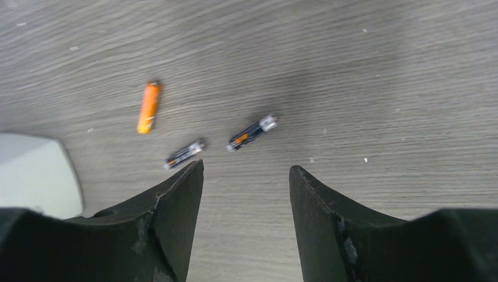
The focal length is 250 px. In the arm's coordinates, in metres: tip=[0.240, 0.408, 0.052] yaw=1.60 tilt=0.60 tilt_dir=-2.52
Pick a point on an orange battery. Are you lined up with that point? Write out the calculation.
Orange battery: at (152, 87)
Where the gripper would land if lowered straight down: (265, 145)
Gap right in the picture ≈ -0.084 m
Gap up in the picture ≈ 0.037 m
Picture right, in the arm's axes = (cos(yaw), sin(yaw)) = (cos(1.60), sin(1.60)) = (-0.029, 1.000)
Picture up, in the arm's axes = (-sin(yaw), cos(yaw)) = (-1.000, -0.029)
Move = gap right × picture right + gap up × picture up = -0.084 × (-0.029, 1.000) + 0.037 × (-1.000, -0.029) = (-0.035, -0.085) m
Goal = tip + move = (0.240, 0.408) + (-0.035, -0.085) = (0.205, 0.323) m
Length of the move = √((-0.035)² + (-0.085)²) = 0.092 m
Lined up (within 0.02 m)? 0.092 ≥ 0.02, so no
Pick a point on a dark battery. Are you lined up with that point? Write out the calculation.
Dark battery: at (266, 123)
Where the gripper would land if lowered straight down: (265, 145)
Gap right in the picture ≈ 0.004 m
Gap up in the picture ≈ 0.020 m
Picture right, in the arm's axes = (cos(yaw), sin(yaw)) = (cos(1.60), sin(1.60)) = (-0.029, 1.000)
Picture up, in the arm's axes = (-sin(yaw), cos(yaw)) = (-1.000, -0.029)
Move = gap right × picture right + gap up × picture up = 0.004 × (-0.029, 1.000) + 0.020 × (-1.000, -0.029) = (-0.020, 0.003) m
Goal = tip + move = (0.240, 0.408) + (-0.020, 0.003) = (0.220, 0.411) m
Length of the move = √((-0.020)² + 0.003²) = 0.02022 m
Lined up (within 0.02 m)? 0.02022 ≥ 0.02, so no
